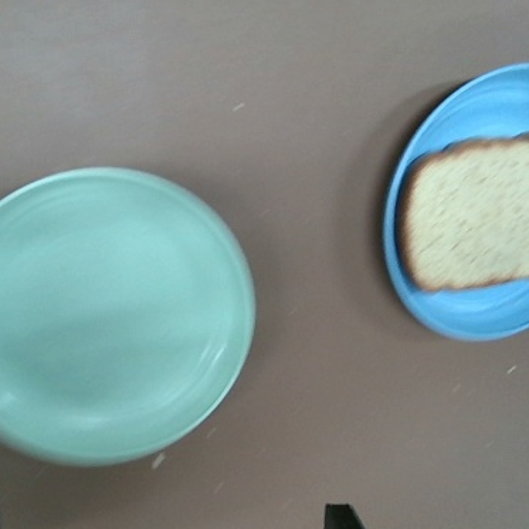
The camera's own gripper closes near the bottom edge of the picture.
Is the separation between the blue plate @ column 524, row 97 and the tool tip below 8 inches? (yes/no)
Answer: No
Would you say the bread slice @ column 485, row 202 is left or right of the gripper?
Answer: right
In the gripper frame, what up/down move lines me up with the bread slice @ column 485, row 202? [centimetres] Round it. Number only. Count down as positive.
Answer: -12
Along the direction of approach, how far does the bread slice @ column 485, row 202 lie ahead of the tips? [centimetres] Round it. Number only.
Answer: 24
